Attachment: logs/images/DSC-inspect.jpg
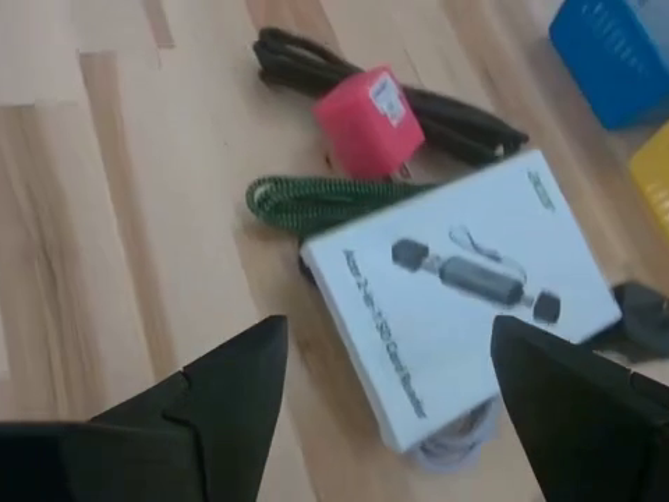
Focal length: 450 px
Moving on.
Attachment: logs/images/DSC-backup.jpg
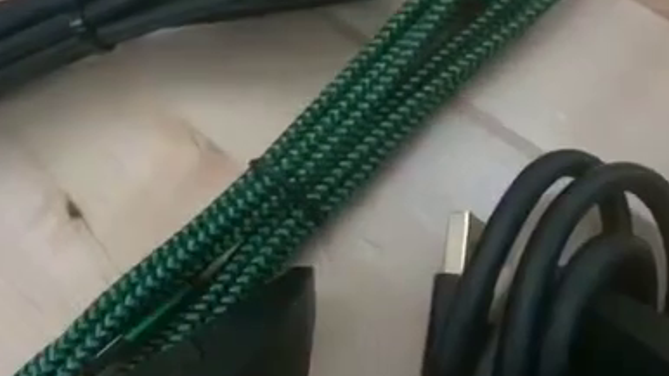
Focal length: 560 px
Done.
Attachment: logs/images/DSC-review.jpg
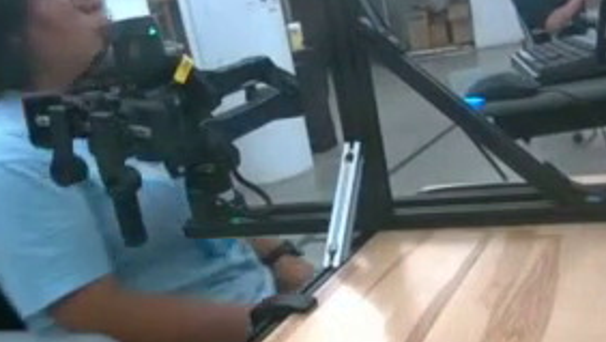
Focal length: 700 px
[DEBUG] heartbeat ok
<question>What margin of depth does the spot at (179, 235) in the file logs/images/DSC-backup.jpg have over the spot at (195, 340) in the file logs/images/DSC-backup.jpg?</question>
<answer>1.0 inches farther.</answer>
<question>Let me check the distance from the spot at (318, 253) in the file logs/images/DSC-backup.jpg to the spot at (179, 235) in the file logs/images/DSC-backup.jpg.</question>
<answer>roughly 1.0 inches</answer>
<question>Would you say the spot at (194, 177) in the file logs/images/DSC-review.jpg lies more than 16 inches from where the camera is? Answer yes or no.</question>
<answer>yes</answer>
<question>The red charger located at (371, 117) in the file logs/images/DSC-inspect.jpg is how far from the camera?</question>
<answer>It's roughly 7.7 inches from the lens.</answer>
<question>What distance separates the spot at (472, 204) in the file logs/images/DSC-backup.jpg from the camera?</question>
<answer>Maybe 3.9 inches.</answer>
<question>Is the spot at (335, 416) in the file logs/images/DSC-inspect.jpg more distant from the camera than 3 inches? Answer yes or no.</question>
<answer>yes</answer>
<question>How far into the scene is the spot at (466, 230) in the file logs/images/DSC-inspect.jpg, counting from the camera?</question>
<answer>It's 7.2 inches away.</answer>
